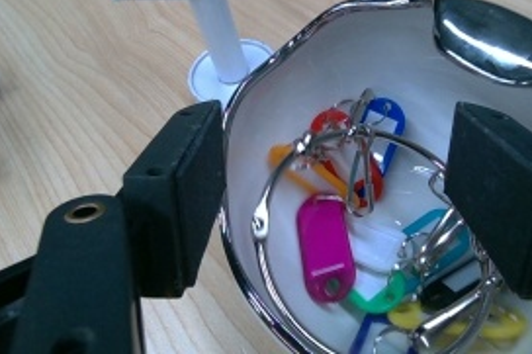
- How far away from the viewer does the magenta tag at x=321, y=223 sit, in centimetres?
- ~18.0 centimetres
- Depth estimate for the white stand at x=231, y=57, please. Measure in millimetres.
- ~249 millimetres
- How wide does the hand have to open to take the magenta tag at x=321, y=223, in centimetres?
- ~1.9 centimetres
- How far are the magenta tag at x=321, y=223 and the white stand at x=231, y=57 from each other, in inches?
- ~4.6 inches
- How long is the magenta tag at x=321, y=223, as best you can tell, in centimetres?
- ~4.4 centimetres
